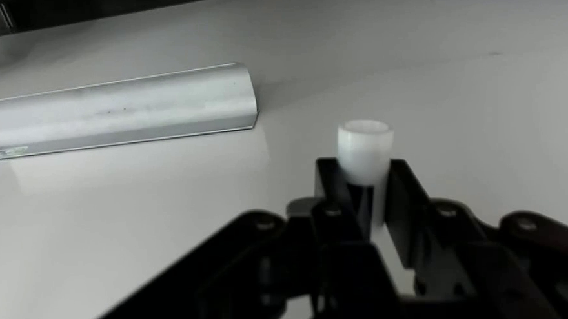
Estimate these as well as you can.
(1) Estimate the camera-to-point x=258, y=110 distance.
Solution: 494 millimeters.
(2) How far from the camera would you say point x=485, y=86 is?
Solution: 443 millimeters.
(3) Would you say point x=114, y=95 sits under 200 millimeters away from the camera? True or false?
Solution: False.
